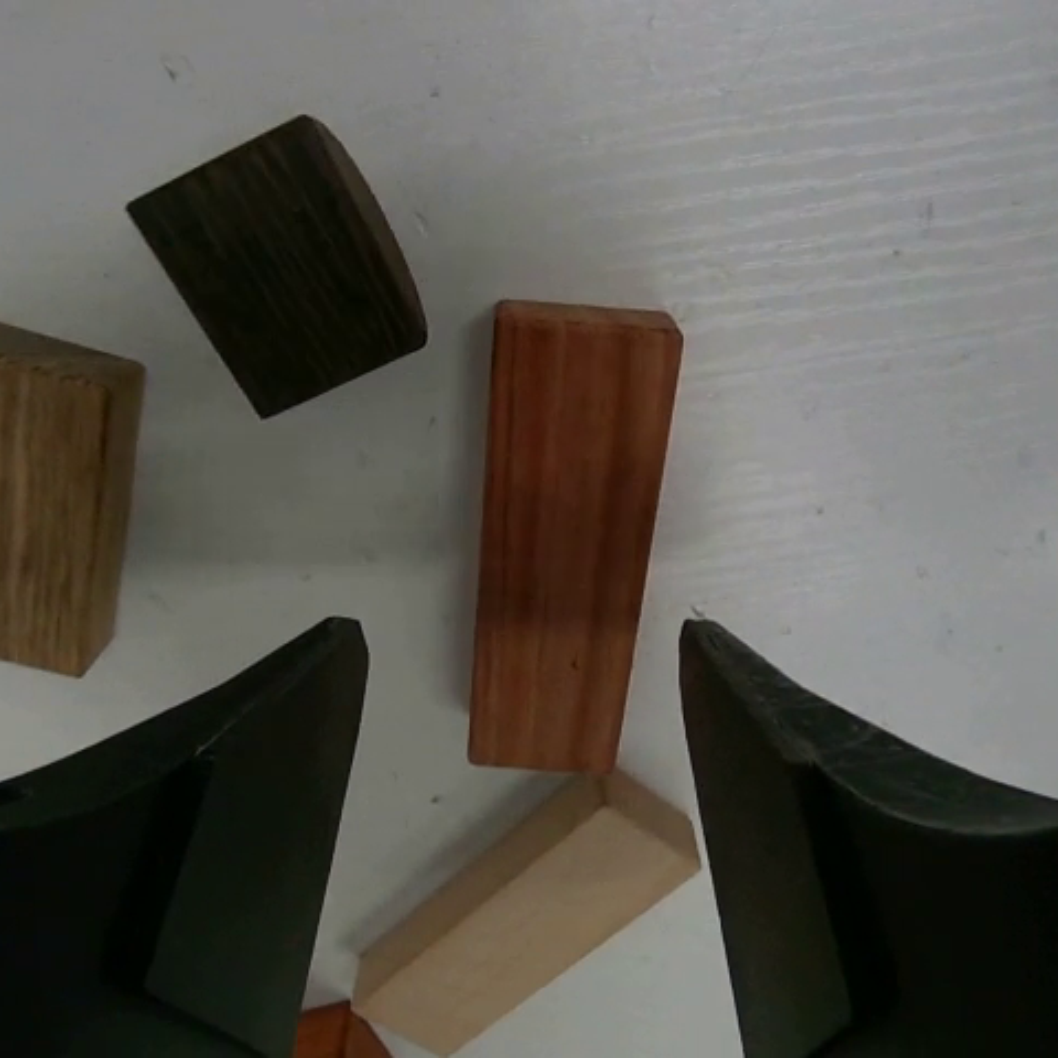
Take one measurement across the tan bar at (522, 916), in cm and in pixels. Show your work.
Actual size: about 3.4 cm
Edges: (476, 857), (565, 969)
Apparent size = sqrt((565 - 476)^2 + (969 - 857)^2) = 143 px
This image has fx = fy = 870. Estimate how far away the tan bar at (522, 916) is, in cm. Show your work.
Distance = focal length * actual size / apparent size = 870 * 3.4 / 143 = 20.7 cm
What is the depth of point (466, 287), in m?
0.142
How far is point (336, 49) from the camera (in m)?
0.125
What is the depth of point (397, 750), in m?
0.186
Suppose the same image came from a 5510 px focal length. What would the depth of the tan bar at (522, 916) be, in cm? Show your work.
Distance = focal length * actual size / apparent size = 5510 * 3.4 / 143 = 131.0 cm
